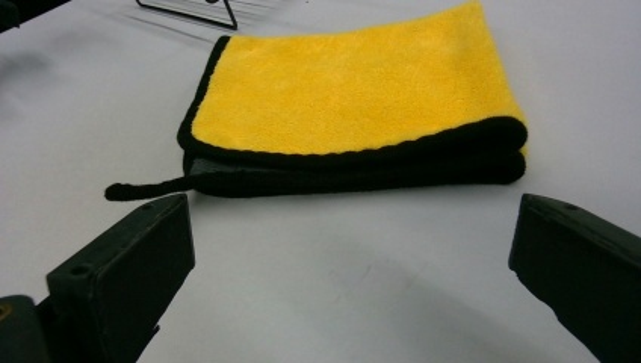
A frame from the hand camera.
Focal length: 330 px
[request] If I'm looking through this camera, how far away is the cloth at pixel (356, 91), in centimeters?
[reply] 21.1 cm
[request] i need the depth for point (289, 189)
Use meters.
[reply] 0.183 m
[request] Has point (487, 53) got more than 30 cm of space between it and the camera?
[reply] No
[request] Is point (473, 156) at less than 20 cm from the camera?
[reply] Yes
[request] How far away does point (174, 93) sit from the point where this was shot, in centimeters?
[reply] 27.8 cm
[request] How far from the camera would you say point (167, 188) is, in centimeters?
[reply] 19.8 cm
